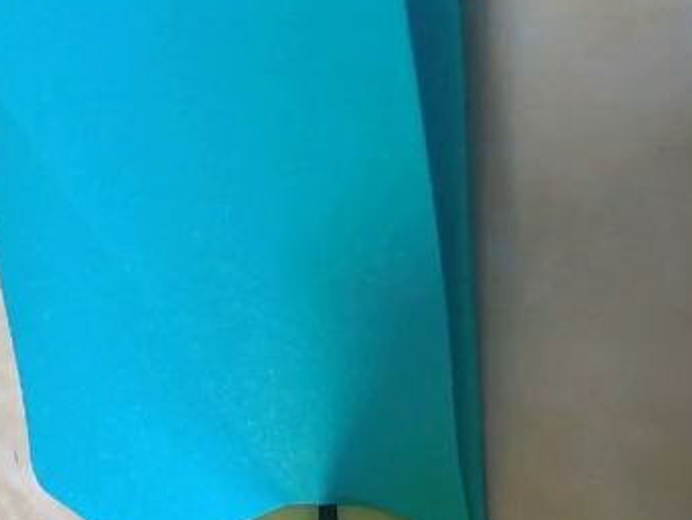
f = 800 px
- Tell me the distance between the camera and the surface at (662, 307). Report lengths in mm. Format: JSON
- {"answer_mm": 62}
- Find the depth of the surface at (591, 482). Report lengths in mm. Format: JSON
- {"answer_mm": 71}
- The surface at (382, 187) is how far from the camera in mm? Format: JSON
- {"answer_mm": 73}
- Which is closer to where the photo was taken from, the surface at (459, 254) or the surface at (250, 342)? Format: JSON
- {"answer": "surface at (459, 254)"}
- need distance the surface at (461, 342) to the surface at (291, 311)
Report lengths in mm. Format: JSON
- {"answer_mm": 21}
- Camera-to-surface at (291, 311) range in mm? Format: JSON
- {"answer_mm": 86}
